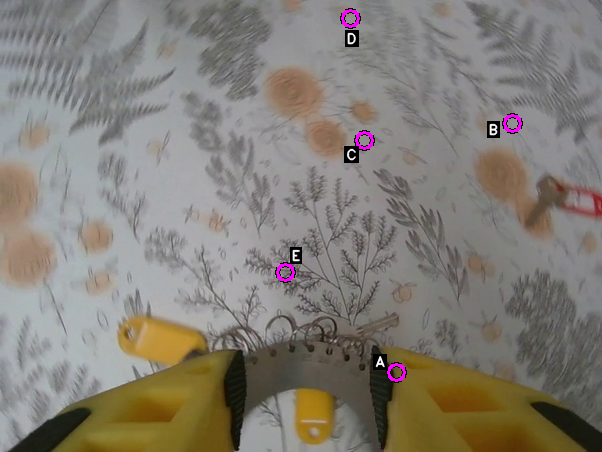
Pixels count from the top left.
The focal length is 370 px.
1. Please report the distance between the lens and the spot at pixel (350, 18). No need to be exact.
approx. 29 cm
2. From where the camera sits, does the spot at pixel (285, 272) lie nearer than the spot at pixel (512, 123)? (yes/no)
yes
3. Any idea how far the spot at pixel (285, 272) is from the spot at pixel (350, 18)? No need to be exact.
approx. 21 cm
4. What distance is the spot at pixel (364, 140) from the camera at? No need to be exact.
approx. 27 cm
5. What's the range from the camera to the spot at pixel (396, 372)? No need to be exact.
approx. 7 cm
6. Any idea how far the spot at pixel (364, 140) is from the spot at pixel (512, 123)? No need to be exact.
approx. 13 cm
